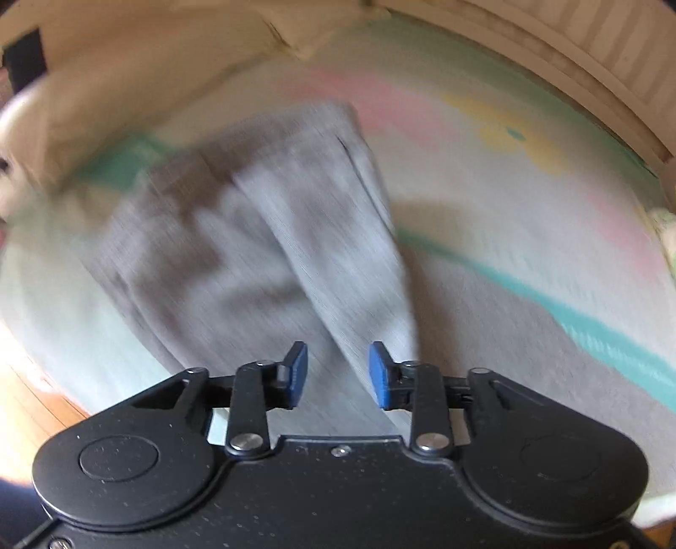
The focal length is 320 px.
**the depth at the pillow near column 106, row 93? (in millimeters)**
249 mm

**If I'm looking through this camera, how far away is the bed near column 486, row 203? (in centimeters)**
38.9 cm

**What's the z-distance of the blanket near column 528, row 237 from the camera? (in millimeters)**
375 mm

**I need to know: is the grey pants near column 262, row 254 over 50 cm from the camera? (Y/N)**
N

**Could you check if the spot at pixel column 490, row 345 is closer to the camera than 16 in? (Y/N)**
Y

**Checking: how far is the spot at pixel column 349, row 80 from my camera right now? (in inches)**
20.1 in

